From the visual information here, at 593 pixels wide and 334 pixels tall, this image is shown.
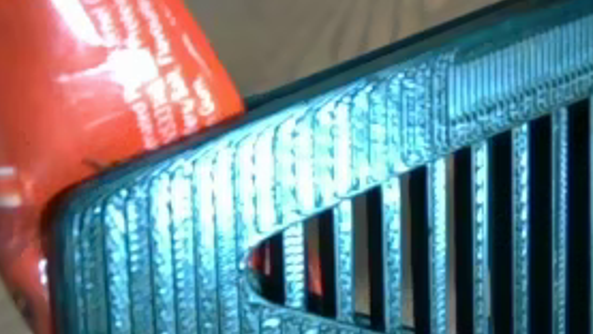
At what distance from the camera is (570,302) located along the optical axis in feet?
0.23

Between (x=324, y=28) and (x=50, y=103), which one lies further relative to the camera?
(x=324, y=28)

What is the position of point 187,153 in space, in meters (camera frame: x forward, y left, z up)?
(0.058, 0.009, 0.001)

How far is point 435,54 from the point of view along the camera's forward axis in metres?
0.06

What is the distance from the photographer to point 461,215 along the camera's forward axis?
0.07 meters

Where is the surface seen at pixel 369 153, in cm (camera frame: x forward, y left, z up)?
(6.1, -0.7, 0.1)

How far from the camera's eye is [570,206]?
0.07m

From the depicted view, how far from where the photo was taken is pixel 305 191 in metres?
0.06

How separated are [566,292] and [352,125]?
0.096ft

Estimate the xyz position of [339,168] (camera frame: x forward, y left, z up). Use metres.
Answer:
(0.061, -0.004, 0.000)

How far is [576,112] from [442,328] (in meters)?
0.03

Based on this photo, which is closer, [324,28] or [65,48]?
[65,48]

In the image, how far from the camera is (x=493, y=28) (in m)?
0.07

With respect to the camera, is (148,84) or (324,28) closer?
(148,84)

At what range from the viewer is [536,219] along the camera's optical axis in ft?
0.22

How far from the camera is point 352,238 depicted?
63mm

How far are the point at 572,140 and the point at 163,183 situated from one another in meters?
0.04

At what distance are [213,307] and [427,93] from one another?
27 mm

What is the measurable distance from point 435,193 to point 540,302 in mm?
17

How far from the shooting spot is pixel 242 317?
0.196 ft

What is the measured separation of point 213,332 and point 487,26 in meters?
0.04
